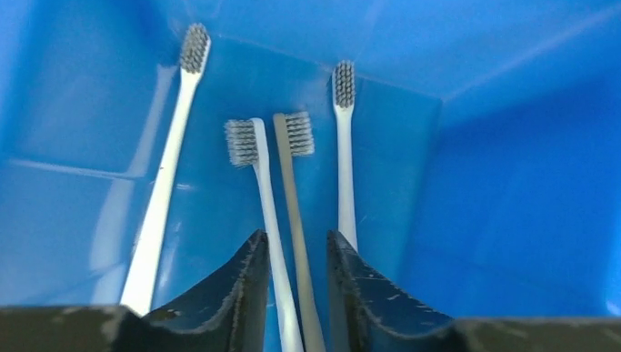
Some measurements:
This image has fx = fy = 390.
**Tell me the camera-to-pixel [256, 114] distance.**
approx. 20.1 cm

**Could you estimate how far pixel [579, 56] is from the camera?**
approx. 14.0 cm

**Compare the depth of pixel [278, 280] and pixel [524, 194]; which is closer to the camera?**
pixel [524, 194]

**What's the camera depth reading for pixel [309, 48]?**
approx. 19.6 cm

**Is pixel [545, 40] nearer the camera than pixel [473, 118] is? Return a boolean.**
true

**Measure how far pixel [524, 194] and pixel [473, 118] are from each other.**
approx. 5.4 cm

